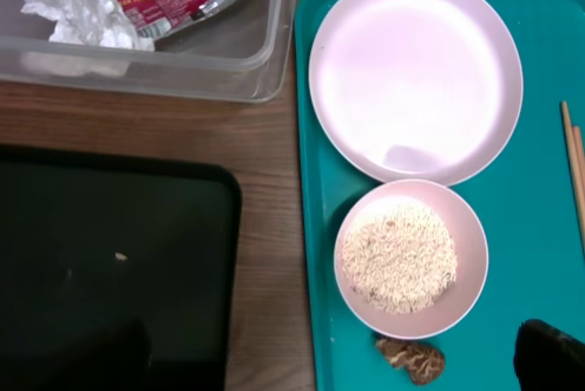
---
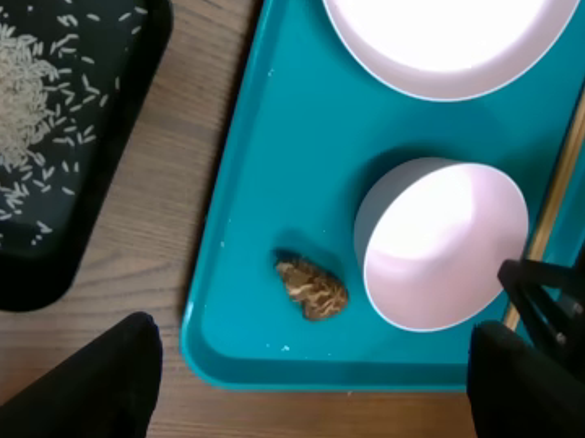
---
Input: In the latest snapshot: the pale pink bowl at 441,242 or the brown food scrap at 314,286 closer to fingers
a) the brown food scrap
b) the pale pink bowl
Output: a
